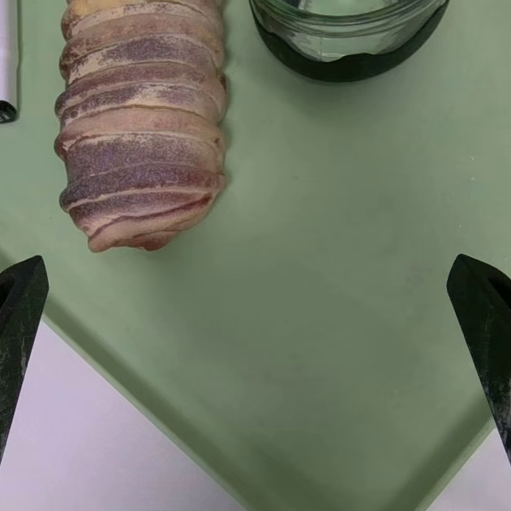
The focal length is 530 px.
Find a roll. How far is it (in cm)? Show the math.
Position in the image: (140, 137)
Opposite edges: (59, 126), (221, 126)
Size in pixels = 221 - 59 = 162 px
Actual size: about 6.3 cm
Depth = focal length * actual size / size in pixels = 530 * 6.3 / 162 = 20.6 cm
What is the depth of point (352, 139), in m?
0.216
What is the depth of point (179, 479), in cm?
21.5
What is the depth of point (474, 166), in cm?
20.4
